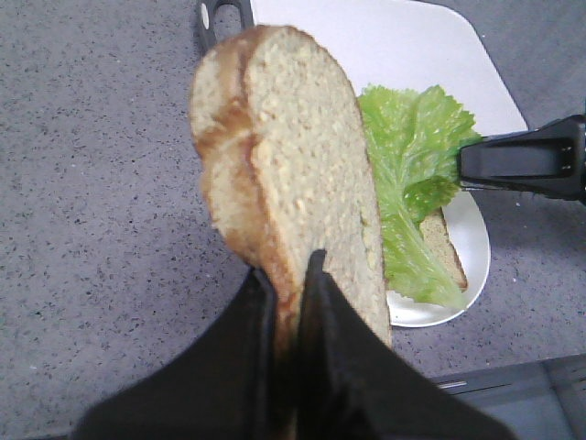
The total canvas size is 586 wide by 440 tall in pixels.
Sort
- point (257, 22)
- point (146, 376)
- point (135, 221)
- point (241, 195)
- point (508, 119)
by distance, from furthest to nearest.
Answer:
point (508, 119) > point (257, 22) > point (135, 221) > point (146, 376) > point (241, 195)

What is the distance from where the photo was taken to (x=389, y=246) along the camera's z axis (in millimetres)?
319

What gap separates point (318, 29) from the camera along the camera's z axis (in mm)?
490

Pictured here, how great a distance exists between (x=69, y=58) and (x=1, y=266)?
187 mm

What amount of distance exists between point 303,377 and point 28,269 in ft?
0.793

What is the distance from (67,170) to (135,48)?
0.142 metres

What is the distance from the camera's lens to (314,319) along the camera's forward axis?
3.84 inches

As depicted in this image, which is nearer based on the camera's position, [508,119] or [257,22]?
[257,22]

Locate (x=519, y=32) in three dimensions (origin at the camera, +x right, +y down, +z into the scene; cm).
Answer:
(31.6, -23.3, 63.3)

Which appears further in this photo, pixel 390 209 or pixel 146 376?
pixel 390 209

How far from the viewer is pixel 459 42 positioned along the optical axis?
557 millimetres

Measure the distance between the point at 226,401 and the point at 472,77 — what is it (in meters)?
0.538

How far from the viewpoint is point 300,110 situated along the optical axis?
5.13 inches

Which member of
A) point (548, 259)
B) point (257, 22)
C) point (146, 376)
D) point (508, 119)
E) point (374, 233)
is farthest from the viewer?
point (508, 119)

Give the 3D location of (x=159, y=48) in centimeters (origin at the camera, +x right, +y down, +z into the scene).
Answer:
(-12.2, -13.8, 41.2)

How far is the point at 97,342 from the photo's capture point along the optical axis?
26.7cm

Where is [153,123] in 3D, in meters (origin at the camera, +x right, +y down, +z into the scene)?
(-0.114, -0.062, 0.365)

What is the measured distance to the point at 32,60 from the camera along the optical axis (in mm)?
363

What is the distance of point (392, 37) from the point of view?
0.524 metres

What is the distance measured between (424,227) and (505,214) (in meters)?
0.119

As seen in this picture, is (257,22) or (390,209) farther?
(257,22)

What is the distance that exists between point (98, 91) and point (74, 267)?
6.06 inches

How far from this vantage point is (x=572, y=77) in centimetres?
60.7
